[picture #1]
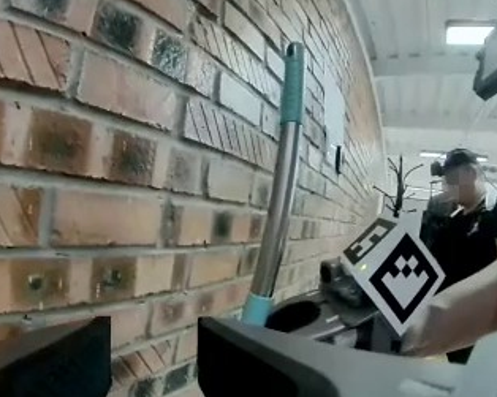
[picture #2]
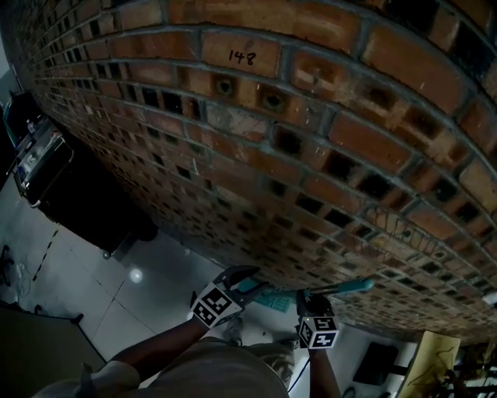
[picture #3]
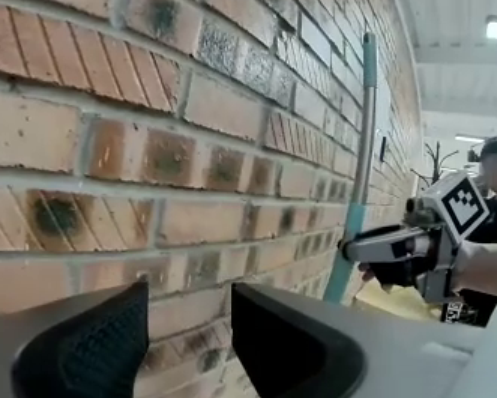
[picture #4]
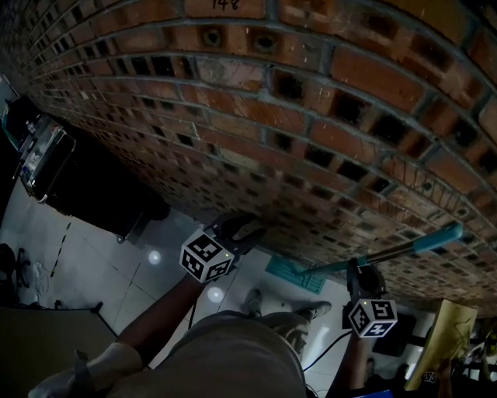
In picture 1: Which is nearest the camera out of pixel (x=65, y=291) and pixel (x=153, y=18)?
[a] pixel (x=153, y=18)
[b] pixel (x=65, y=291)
[b] pixel (x=65, y=291)
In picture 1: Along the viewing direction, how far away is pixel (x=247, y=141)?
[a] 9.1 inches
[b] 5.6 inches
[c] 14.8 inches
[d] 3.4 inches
[c] 14.8 inches
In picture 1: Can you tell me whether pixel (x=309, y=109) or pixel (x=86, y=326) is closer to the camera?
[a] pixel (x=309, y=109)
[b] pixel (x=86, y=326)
[b] pixel (x=86, y=326)
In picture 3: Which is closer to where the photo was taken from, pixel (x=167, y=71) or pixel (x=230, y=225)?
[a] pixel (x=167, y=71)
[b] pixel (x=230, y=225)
[a] pixel (x=167, y=71)
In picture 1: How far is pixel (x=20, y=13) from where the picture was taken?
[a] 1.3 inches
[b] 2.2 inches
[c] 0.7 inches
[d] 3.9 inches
[d] 3.9 inches
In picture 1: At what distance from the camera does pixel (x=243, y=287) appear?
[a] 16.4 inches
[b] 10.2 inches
[a] 16.4 inches
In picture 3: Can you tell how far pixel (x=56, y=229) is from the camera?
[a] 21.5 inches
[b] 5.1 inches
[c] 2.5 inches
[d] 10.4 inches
[b] 5.1 inches
